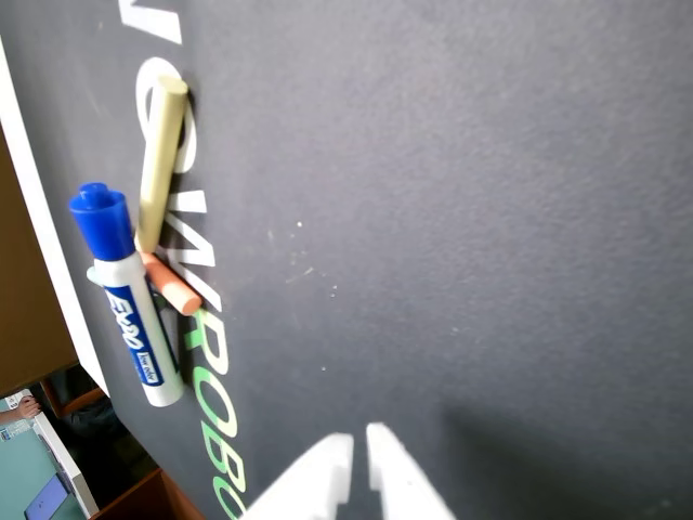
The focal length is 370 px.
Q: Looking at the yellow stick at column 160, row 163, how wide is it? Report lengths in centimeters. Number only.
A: 1.0
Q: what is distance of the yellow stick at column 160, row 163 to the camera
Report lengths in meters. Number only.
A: 0.132
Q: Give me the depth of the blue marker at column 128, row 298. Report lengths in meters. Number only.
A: 0.156
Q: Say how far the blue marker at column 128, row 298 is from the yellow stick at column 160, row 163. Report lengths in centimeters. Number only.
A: 6.1
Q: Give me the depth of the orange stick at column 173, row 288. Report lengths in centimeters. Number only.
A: 16.0
